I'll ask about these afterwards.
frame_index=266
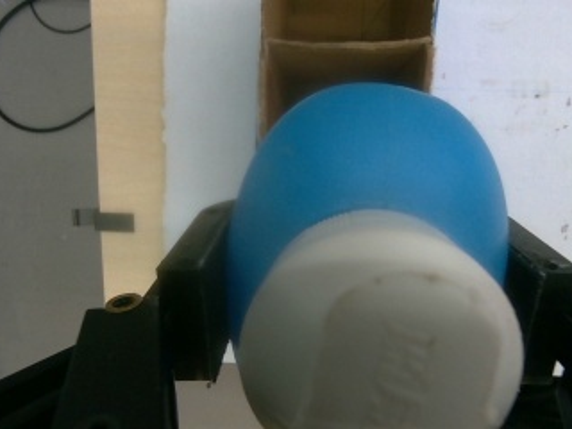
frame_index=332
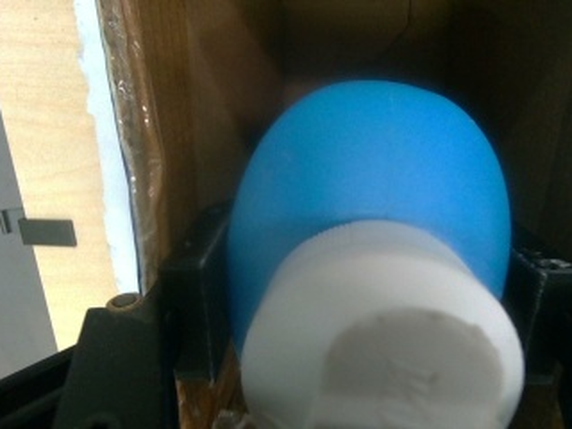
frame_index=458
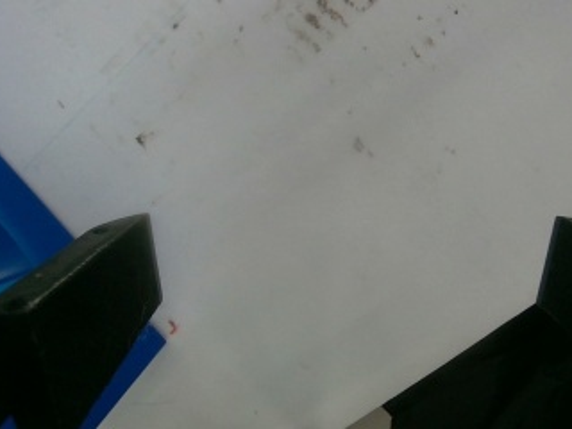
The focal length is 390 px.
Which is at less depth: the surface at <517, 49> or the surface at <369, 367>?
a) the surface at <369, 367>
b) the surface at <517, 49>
b
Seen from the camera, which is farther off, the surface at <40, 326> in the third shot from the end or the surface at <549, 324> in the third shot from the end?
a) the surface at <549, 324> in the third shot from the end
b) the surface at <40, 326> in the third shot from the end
b
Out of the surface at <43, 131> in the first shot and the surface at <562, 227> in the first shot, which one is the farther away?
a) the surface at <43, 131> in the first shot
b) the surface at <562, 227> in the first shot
a
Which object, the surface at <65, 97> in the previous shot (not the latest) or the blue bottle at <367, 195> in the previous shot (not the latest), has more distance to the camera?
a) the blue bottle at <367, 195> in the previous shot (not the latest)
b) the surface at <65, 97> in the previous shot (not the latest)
b
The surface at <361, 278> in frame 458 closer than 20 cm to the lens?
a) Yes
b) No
b
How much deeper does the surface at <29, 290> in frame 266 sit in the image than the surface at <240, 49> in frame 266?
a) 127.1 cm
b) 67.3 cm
b
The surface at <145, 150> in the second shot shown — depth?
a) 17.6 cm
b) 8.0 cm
b
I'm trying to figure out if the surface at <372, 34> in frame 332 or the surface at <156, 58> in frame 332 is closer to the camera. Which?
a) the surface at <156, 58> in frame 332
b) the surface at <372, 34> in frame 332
a
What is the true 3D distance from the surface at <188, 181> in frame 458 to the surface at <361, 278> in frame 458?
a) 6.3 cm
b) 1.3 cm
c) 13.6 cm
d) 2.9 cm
c
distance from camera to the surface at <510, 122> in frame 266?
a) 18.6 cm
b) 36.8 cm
b
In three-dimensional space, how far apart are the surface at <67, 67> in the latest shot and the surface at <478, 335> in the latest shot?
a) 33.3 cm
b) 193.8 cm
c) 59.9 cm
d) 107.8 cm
a
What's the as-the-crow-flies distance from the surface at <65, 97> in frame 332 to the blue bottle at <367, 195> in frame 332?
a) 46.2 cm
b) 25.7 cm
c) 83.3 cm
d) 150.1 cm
b
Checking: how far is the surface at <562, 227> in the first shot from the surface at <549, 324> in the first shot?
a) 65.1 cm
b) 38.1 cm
b
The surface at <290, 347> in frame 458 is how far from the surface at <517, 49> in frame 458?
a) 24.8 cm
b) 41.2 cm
a
